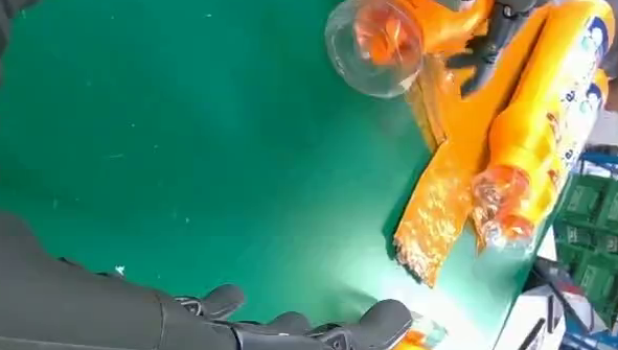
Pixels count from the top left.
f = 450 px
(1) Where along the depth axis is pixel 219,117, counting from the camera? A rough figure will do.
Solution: Approx. 11 inches
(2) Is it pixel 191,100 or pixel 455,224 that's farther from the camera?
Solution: Pixel 455,224
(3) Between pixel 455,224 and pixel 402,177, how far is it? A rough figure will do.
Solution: Approx. 5 inches
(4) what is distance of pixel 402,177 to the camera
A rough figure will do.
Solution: Approx. 17 inches
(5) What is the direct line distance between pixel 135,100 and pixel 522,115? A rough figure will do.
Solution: Approx. 18 inches
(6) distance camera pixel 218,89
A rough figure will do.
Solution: Approx. 11 inches
